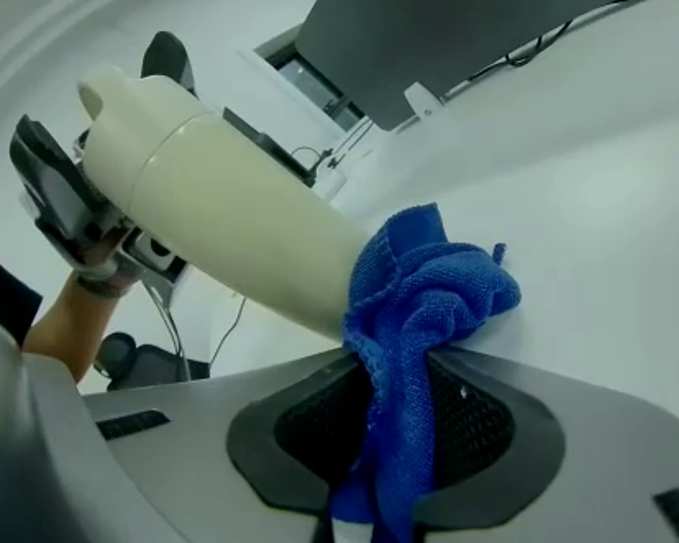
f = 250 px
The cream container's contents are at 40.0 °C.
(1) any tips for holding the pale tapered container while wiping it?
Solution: Grip it firmly around the body without squeezing too hard, and keep it steady while the wiping is done.
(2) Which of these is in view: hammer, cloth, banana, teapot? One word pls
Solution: Cloth
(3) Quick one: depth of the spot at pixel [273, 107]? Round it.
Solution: 165 cm
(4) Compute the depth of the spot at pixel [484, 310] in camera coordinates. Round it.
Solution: 9 cm
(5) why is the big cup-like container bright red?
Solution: It isn't red, the container is cream coloured.
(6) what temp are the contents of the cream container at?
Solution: They're at 40.0 °C.
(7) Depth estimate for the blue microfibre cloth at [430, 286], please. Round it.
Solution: 10 cm
